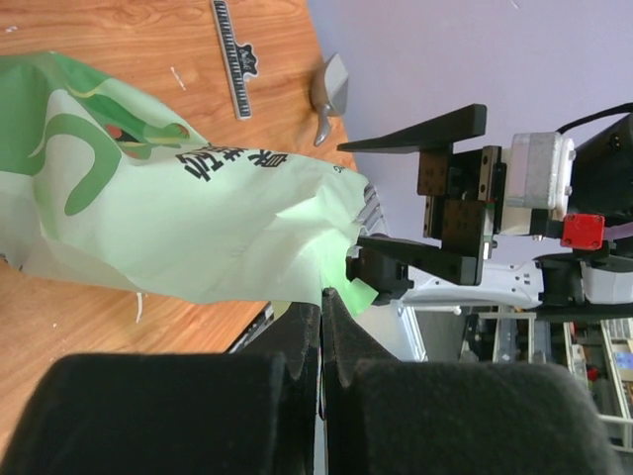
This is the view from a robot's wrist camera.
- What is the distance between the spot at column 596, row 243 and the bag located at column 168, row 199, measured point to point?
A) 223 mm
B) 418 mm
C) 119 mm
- A)
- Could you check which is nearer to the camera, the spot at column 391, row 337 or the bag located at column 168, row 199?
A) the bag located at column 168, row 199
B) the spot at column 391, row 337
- A)
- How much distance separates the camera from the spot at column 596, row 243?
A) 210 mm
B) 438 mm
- A)
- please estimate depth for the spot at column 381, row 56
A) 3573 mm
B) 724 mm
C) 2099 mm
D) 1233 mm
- B)
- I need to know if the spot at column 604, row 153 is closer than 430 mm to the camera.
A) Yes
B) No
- A)
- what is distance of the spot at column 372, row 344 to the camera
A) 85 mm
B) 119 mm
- A)
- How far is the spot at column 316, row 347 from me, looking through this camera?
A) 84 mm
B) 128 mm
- A)
